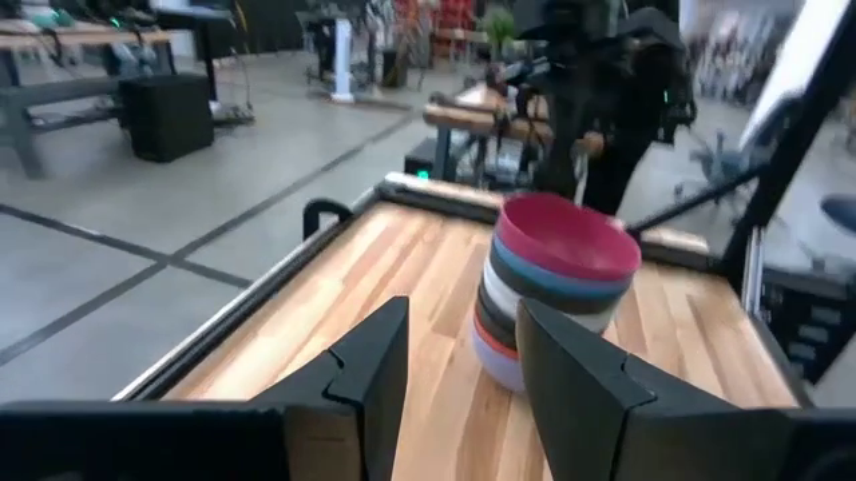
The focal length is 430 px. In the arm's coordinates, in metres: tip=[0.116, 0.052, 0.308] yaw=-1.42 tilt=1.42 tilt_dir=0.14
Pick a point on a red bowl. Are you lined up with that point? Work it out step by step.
Red bowl: pixel (563, 235)
Spot straight below the gripper: below the image
Error right in the image ~ 0.152 m
Error up in the image ~ 0.350 m
Image right, in the arm's axes = (cos(yaw), sin(yaw)) = (cos(-1.42), sin(-1.42)) = (0.150, -0.989)
Image up, in the arm's axes = (-sin(yaw), cos(yaw)) = (0.989, 0.150)
Move = error right * image right + error up * image up = 0.152 * (0.150, -0.989) + 0.350 * (0.989, 0.150) = (0.369, -0.098) m
Goal = tip + move = (0.116, 0.052) + (0.369, -0.098) = (0.485, -0.046) m
Length of the move = sqrt(0.369**2 + (-0.098)**2) = 0.382 m
Lined up (within 0.02 m)? 0.382 >= 0.02, so no
